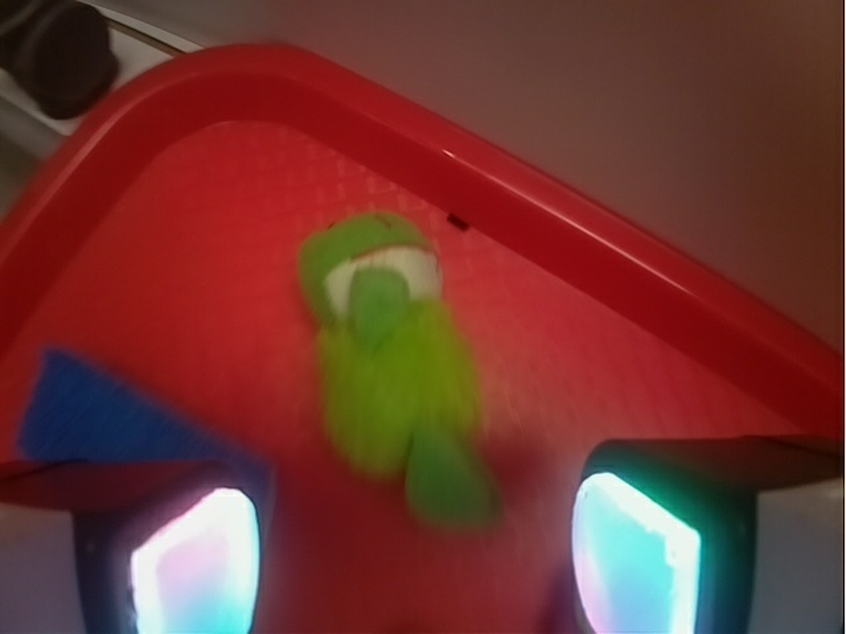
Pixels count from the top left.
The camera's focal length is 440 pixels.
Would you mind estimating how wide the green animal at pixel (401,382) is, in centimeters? approximately 3.3 centimeters
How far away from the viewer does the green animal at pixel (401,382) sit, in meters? approximately 0.089 meters
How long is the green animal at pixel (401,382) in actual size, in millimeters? approximately 67 millimeters
